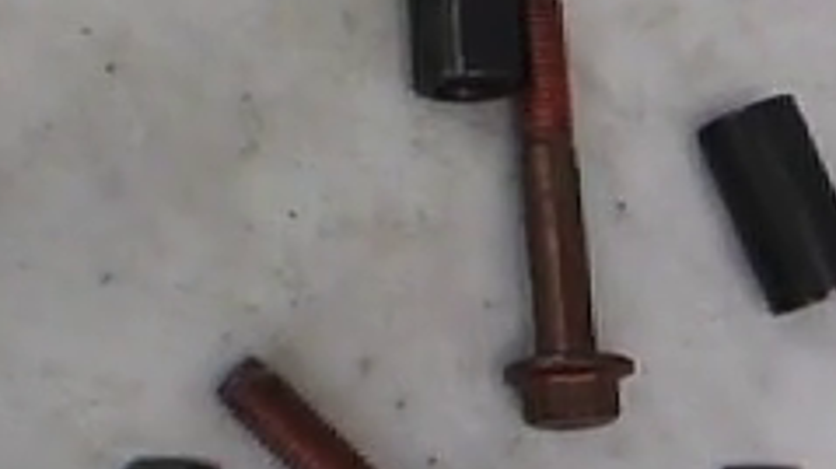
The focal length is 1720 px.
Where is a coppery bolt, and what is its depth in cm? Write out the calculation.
Position in the image: (568, 379)
Edge pixels: (570, 64), (570, 428)
Size in pixels = 428 - 64 = 364 px
Actual size ≈ 5.9 cm
Distance = focal length · actual size / size in pixels = 1720 · 5.9 / 364 = 27.9 cm
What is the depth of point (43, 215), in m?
0.259
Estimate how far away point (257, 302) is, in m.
0.264
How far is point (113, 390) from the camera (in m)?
0.255
